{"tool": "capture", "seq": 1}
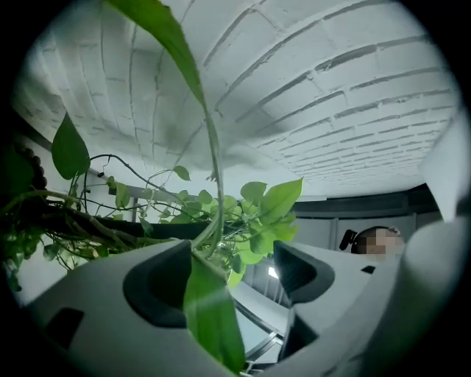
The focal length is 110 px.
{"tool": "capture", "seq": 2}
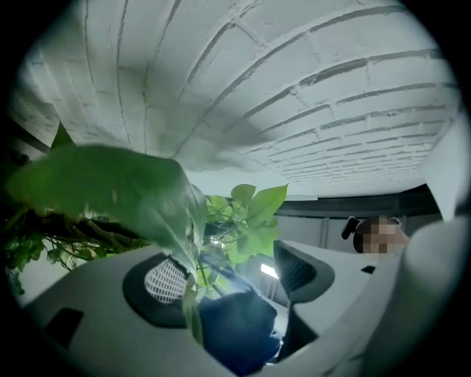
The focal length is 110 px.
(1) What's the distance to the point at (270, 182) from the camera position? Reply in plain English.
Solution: It's roughly 85.0 cm from the lens.
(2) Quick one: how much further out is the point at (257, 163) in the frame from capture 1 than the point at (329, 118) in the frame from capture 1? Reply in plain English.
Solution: Around 31.4 cm, I think.
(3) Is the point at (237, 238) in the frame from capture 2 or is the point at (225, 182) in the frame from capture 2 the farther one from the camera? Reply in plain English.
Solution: Looks like the point at (225, 182) in the frame from capture 2.
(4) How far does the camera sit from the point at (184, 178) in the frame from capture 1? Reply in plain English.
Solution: The point at (184, 178) in the frame from capture 1 sits about 53.0 cm away.
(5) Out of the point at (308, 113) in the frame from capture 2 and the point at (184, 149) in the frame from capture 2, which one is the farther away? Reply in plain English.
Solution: It would be the point at (184, 149) in the frame from capture 2.
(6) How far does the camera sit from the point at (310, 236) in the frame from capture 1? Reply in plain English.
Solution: 166.0 cm.
